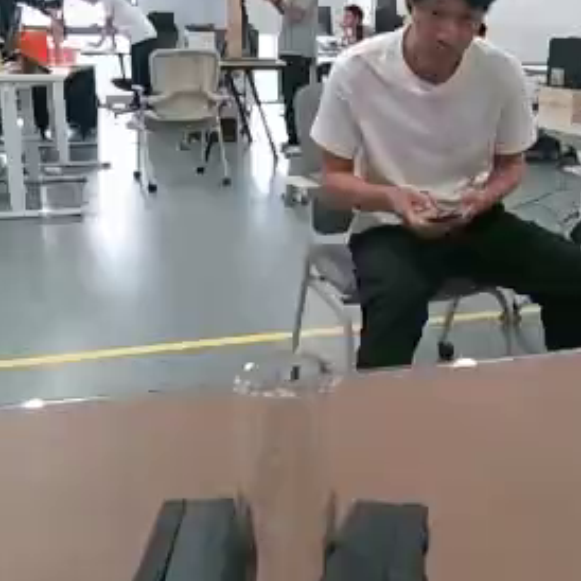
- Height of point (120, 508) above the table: 0.0 centimetres
